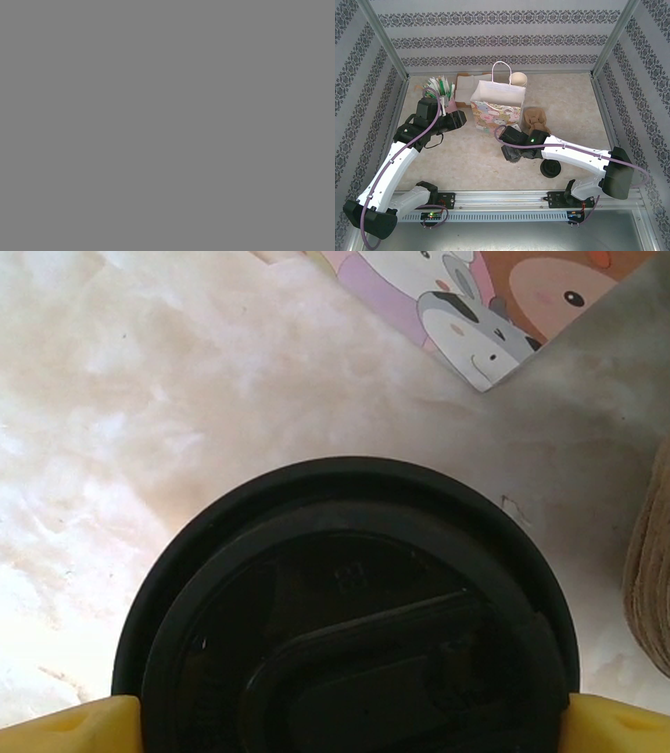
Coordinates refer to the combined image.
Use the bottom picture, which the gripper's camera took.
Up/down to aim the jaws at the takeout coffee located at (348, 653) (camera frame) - Up.
